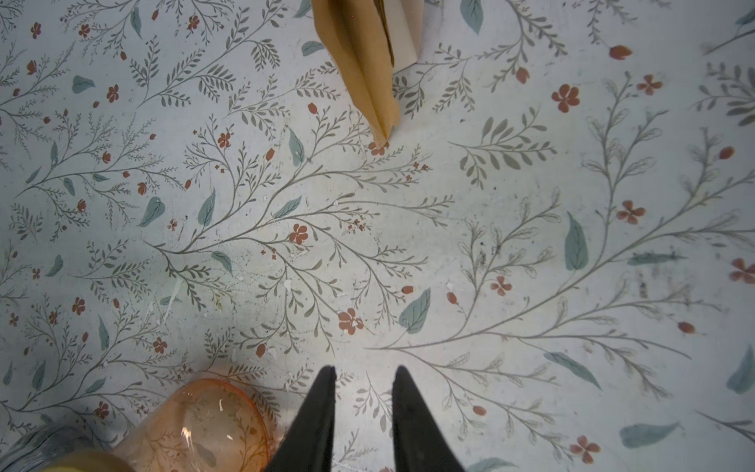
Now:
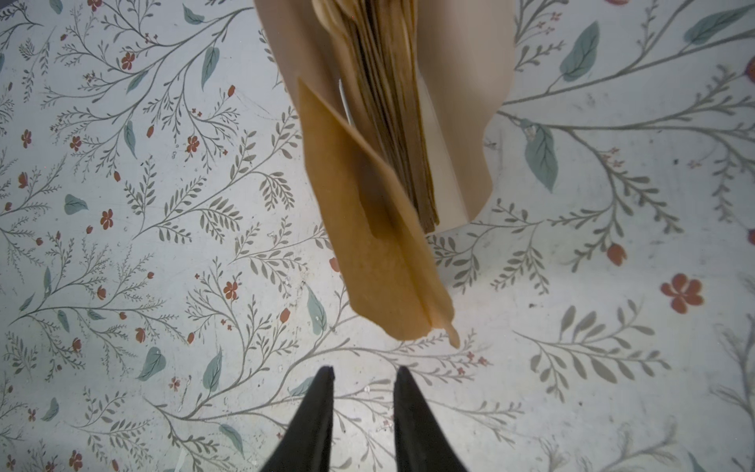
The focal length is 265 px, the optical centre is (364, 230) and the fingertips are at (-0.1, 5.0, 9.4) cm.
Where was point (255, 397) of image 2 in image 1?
[243, 224]
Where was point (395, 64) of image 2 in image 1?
out of view
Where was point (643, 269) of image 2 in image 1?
[540, 84]
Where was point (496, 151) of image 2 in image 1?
[439, 7]
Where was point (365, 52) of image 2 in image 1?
out of view
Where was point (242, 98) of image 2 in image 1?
out of view
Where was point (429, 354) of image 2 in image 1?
[385, 169]
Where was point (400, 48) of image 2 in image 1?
out of view
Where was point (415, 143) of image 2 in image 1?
out of view
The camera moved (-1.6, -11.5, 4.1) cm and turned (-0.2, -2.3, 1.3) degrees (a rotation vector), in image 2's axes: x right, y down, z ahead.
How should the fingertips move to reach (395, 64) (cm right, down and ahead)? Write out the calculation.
Match in image 1: out of view, so can't triangulate
Depth ≈ 8.6 cm
Right of the camera ≈ 1.0 cm
Down from the camera ≈ -5.1 cm
Offset = (right, down, depth) - fingertips = (1.0, -5.1, 8.6) - (-0.1, 5.0, 9.4) = (1.1, -10.1, -0.8) cm
Would closing now pinch that exact spot? no
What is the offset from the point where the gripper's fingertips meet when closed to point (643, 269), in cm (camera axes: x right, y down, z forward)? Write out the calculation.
Match in image 1: (540, 84)
Lens distortion: small
Without the rotation = (540, 84) rotated by (0.2, 2.3, -1.3) degrees = (553, 74)
Parallax in y = 74 - 269 = -195 px
Pixels from centre = 74 - 230 = -156 px
Depth = (focal length × move down - pixels from centre × move ahead) / parallax = (265 × (-11.5) - (-156) × 4.1) / (-195) = (-3047.5 - (-639.6)) / (-195) = -2407.9 / (-195) = 12.3 cm
Right of the camera = (x - centre x) × depth / focal length = (643 - 364) × 12.3 / 265 = 12.9 cm
Down from the camera = (y - centre y) × depth / focal length = (269 - 230) × 12.3 / 265 = 1.8 cm
Offset = (right, down, depth) - fingertips = (12.9, 1.8, 12.3) - (-0.1, 5.0, 9.4) = (13.0, -3.2, 2.9) cm
Would closing now pinch that exact spot? no
